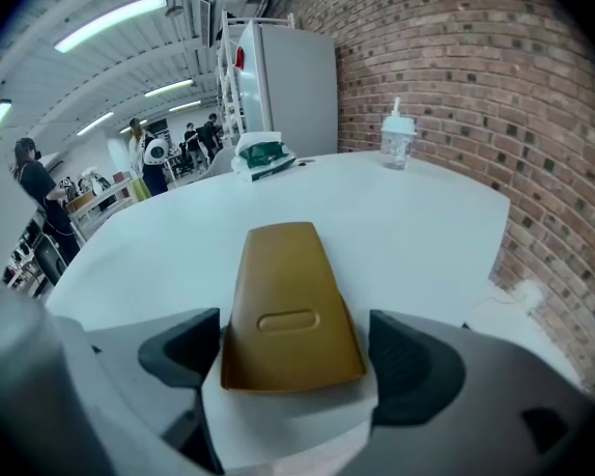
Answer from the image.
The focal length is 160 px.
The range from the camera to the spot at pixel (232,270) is 16.2 centimetres.
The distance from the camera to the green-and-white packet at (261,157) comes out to 38.5 centimetres.
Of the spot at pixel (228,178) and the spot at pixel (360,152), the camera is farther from the spot at pixel (360,152).
